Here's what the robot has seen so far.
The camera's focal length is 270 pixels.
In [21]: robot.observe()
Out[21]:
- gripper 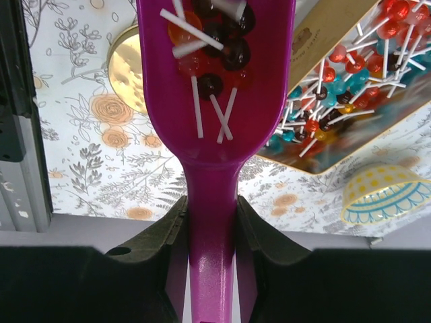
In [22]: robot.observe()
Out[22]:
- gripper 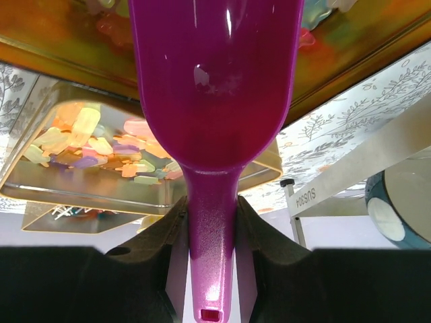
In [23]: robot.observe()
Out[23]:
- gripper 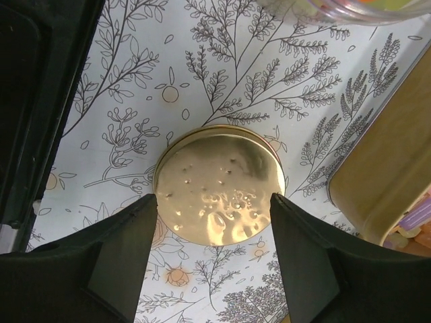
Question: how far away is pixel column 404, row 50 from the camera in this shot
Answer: 14.7 cm

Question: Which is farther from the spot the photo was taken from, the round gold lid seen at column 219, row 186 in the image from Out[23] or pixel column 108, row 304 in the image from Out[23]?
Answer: the round gold lid seen at column 219, row 186 in the image from Out[23]

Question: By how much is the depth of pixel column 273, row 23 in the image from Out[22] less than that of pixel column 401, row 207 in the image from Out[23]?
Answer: 4.3 cm

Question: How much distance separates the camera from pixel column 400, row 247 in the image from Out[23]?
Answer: 19.5 cm

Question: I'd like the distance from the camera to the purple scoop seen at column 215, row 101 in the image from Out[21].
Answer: 11.2 cm

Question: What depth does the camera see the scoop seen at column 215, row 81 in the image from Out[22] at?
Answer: 9.3 cm

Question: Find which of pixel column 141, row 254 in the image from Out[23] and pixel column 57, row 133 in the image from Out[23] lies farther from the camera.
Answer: pixel column 57, row 133 in the image from Out[23]

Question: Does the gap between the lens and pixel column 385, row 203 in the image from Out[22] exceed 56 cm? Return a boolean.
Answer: false

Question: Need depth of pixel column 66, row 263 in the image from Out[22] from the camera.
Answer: 3.3 cm

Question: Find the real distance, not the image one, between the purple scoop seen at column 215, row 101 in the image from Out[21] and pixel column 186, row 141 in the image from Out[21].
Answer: 2.1 cm

